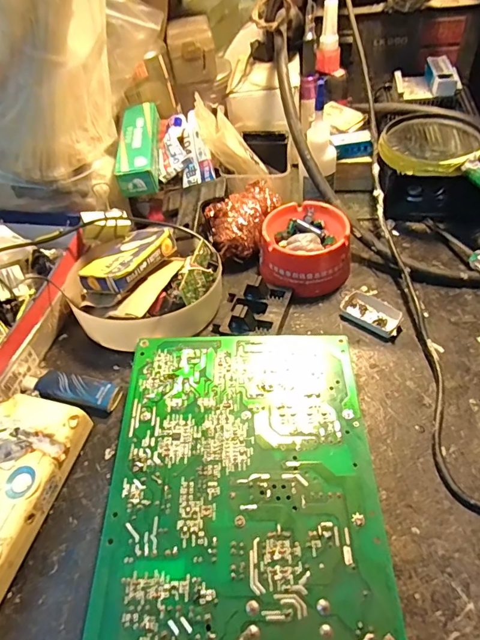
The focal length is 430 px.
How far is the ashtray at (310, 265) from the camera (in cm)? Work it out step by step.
Edges: (305, 201), (304, 298)
Actual span ≈ 9.1 cm
Span in the image = sqrt((305 - 304)^2 + (298 - 201)^2) = 97 px
Depth = focal length * actual span / span in the image = 430 * 9.1 / 97 = 40.3 cm
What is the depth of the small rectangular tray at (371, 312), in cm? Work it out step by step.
Edges: (343, 299), (399, 327)
Actual span ≈ 5.4 cm
Span in the image = sqrt((399 - 343)^2 + (327 - 299)^2) = 63 px
Depth = focal length * actual span / span in the image = 430 * 5.4 / 63 = 36.9 cm
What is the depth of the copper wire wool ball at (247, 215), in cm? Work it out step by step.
Edges: (211, 239), (282, 203)
Actual span ≈ 7.8 cm
Span in the image = sqrt((282 - 211)^2 + (239 - 203)^2) = 80 px
Depth = focal length * actual span / span in the image = 430 * 7.8 / 80 = 41.9 cm
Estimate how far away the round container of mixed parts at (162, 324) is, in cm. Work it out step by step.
Edges: (62, 291), (223, 291)
Actual span ≈ 14.4 cm
Span in the image = 223 - 62 = 161 px
Depth = focal length * actual span / span in the image = 430 * 14.4 / 161 = 38.5 cm
